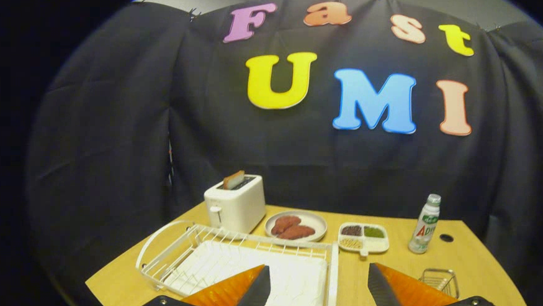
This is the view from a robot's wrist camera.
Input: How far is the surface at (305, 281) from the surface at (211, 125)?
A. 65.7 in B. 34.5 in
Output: B
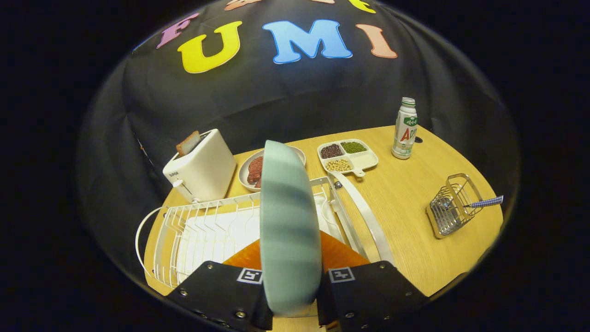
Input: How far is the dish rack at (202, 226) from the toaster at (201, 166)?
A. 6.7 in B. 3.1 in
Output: A
